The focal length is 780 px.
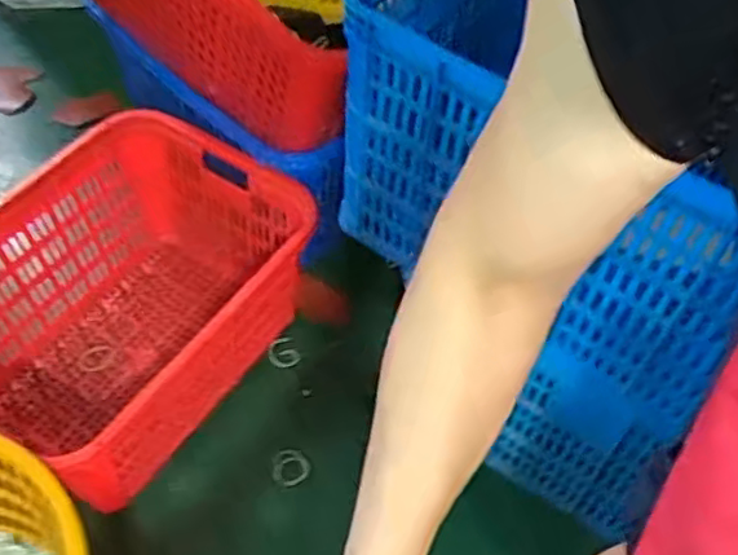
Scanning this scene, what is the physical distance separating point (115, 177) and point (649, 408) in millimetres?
905

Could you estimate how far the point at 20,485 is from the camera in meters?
0.978

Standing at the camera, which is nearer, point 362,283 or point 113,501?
point 113,501

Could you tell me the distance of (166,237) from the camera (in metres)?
1.405

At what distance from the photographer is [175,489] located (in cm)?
115.7

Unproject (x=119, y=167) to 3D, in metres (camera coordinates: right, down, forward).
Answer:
(-0.408, -0.178, 1.295)

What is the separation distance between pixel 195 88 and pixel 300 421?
0.546m

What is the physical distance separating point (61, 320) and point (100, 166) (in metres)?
0.270

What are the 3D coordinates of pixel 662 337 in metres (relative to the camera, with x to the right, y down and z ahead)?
(0.312, 0.063, 0.821)

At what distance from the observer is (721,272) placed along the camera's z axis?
2.363 feet

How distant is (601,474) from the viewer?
105.1 centimetres

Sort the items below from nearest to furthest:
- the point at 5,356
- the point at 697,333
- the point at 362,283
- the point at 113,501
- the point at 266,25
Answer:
the point at 697,333
the point at 266,25
the point at 113,501
the point at 5,356
the point at 362,283

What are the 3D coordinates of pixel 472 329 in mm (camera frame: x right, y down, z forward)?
(54, 27, 408)

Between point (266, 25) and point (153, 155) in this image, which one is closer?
point (266, 25)

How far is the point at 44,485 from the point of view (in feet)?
2.991

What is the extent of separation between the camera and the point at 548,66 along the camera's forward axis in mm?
306

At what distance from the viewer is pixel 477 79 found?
0.763 metres

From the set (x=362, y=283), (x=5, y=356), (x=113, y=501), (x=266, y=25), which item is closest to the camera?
(x=266, y=25)

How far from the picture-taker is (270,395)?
1.264m

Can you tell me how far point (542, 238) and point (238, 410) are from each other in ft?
3.135

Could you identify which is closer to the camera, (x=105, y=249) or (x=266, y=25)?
(x=266, y=25)

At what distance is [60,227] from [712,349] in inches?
39.24

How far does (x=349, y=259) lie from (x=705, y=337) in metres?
0.744
